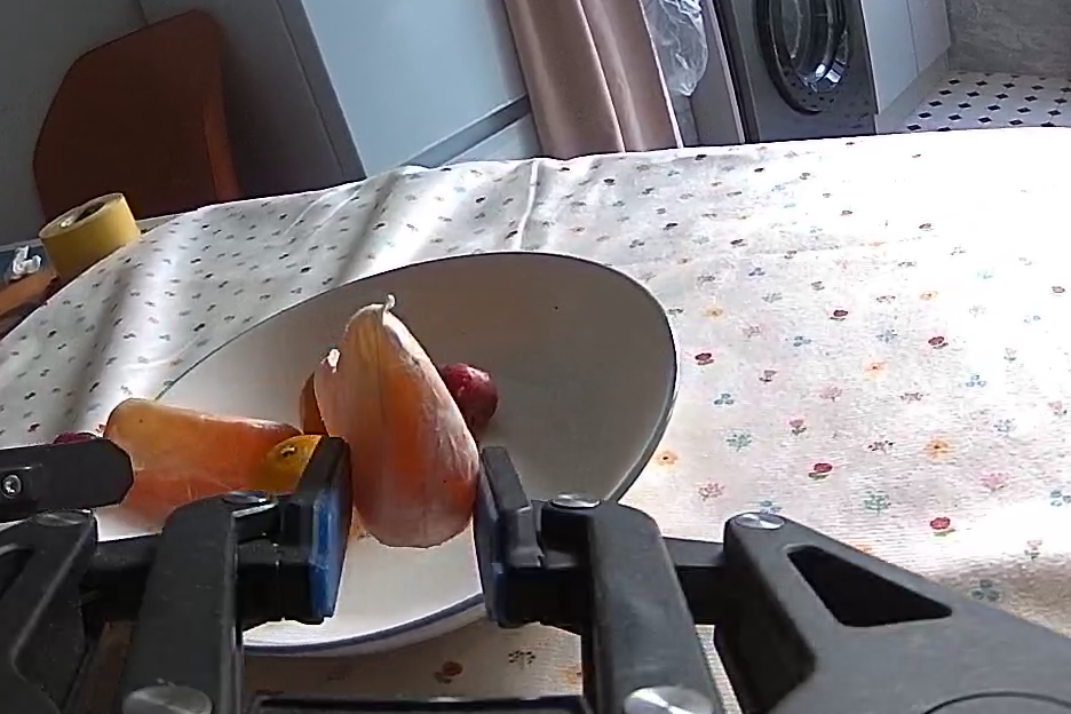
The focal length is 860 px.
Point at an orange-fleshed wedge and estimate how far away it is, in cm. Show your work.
Position in the image: (383, 397)
Edges: (349, 445), (456, 405)
Span in pixels = √((456 − 349)² + (445 − 405)²) = 114 px
Actual span ≈ 1.7 cm
Depth = focal length × actual span / span in pixels = 860 × 1.7 / 114 = 12.8 cm
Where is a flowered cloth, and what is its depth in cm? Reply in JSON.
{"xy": [1000, 366], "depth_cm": 23.1}
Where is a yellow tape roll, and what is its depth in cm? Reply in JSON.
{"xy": [97, 227], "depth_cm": 63.5}
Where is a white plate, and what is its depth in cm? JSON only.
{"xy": [574, 340], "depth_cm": 30.4}
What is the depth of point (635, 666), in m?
0.062
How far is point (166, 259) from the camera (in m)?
0.596
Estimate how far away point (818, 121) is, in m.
1.771
